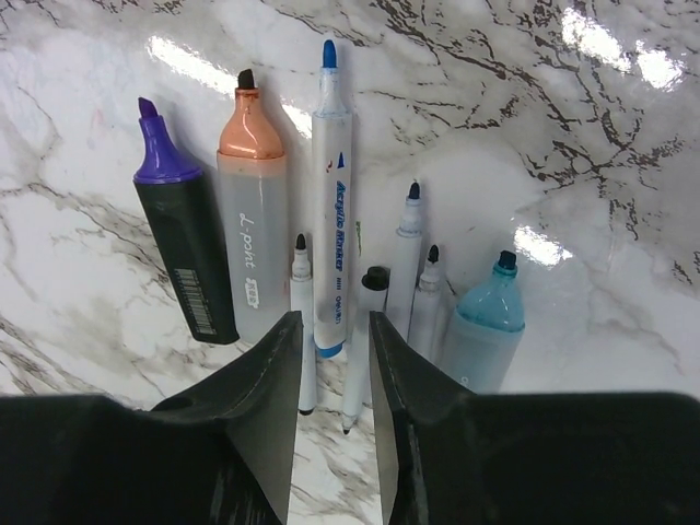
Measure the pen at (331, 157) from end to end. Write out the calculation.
Actual size ≈ 11.0 cm
Edges: (331, 42), (331, 356)
Size in the image = 356 − 42 = 314 px
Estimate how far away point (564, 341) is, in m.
0.149
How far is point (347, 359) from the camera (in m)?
0.182
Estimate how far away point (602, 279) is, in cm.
13.5
